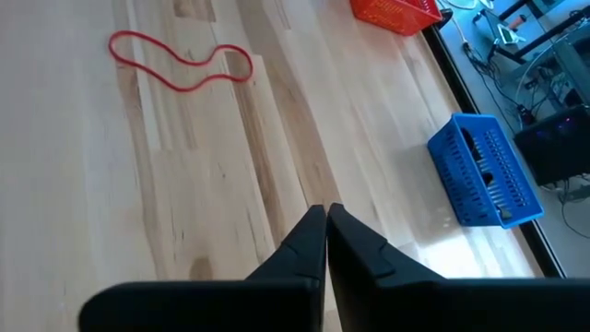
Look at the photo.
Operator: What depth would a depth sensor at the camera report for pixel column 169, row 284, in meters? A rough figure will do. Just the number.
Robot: 0.03
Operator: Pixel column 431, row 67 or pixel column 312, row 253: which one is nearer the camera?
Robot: pixel column 312, row 253
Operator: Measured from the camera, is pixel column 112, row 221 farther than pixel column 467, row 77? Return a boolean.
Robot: false
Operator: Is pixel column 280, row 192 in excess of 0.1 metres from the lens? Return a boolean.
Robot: true
